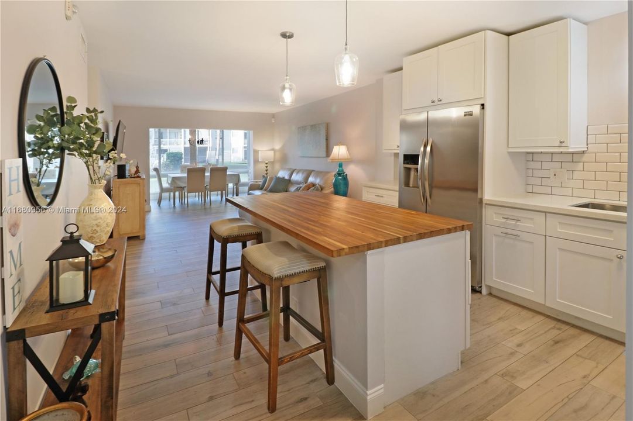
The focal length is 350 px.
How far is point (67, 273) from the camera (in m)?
1.36
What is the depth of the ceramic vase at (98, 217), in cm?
195.0
